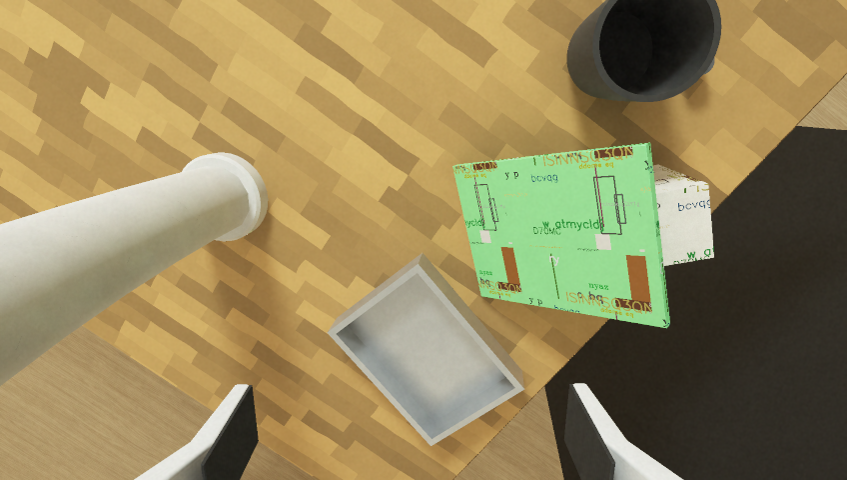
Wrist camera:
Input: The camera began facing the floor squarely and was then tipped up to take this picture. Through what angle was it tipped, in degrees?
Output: 18
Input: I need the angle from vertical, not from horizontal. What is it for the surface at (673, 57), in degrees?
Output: 1
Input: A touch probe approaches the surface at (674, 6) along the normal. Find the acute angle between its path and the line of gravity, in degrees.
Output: 89
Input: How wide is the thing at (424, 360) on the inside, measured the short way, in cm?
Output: 11.1
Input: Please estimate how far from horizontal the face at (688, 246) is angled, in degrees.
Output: 0
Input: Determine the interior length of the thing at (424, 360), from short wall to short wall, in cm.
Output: 15.7
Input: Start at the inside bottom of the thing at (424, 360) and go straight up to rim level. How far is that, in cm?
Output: 2.8
